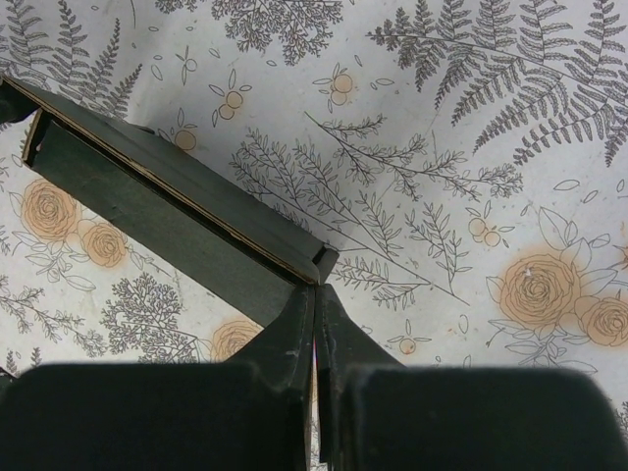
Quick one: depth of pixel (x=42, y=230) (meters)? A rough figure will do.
0.26 m or so.

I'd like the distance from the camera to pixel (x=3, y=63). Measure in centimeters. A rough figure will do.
25 cm.

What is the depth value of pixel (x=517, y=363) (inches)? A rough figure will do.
9 in.

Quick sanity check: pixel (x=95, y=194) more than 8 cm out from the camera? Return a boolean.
True

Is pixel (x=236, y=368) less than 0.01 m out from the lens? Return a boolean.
False

